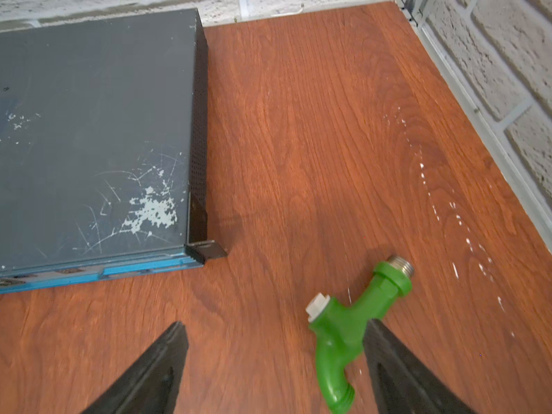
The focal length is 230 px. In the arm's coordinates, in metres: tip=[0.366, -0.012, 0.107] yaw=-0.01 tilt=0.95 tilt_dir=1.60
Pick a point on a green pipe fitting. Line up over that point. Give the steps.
Green pipe fitting: at (337, 324)
Going straight down, the gripper lands at: (286, 337)
Offset right in the image ~ 0.036 m
Offset up in the image ~ 0.008 m
Image right, in the arm's axes = (cos(yaw), sin(yaw)) = (cos(-0.01), sin(-0.01)) = (1.000, -0.010)
Image up, in the arm's axes = (-sin(yaw), cos(yaw)) = (0.010, 1.000)
Move = offset right * image right + offset up * image up = 0.036 * (1.000, -0.010) + 0.008 * (0.010, 1.000) = (0.036, 0.008) m
New position = tip + move = (0.366, -0.012) + (0.036, 0.008) = (0.402, -0.004) m
Distance to move = sqrt(0.036**2 + 0.008**2) = 0.037 m
Already lined up (within 0.02 m)? 0.037 >= 0.02, so no
